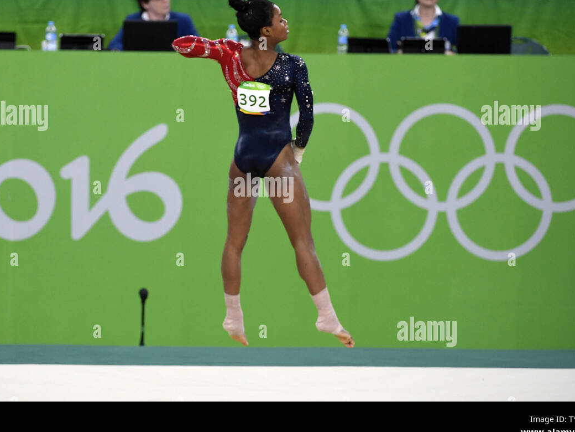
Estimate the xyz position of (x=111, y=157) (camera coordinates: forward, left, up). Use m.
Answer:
(14.04, 1.38, 0.46)

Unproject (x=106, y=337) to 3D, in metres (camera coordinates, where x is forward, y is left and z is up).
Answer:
(14.08, 1.42, -0.95)

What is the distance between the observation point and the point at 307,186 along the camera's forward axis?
14003 millimetres

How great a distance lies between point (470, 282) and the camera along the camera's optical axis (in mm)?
14169

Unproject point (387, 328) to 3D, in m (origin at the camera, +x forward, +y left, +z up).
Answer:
(14.18, -0.79, -0.89)

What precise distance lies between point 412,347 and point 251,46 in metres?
3.71

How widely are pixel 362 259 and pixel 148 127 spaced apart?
198cm

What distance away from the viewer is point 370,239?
14.2 meters

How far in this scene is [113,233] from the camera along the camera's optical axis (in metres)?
14.0

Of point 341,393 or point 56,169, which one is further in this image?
point 56,169

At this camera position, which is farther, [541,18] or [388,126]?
[541,18]

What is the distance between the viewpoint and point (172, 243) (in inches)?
554

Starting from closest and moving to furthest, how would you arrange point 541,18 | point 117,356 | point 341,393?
point 341,393 → point 117,356 → point 541,18

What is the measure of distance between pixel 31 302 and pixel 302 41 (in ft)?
21.2

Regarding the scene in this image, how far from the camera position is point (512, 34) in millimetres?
19313

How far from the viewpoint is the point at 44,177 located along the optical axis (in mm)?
13991

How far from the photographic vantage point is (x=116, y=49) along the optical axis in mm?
15035

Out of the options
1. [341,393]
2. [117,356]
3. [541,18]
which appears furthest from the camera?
[541,18]

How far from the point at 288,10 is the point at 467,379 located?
8.39m

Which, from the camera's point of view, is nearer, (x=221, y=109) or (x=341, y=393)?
(x=341, y=393)

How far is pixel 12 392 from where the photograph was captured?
10.5 meters

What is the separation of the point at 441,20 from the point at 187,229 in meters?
3.51

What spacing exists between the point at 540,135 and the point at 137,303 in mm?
3441
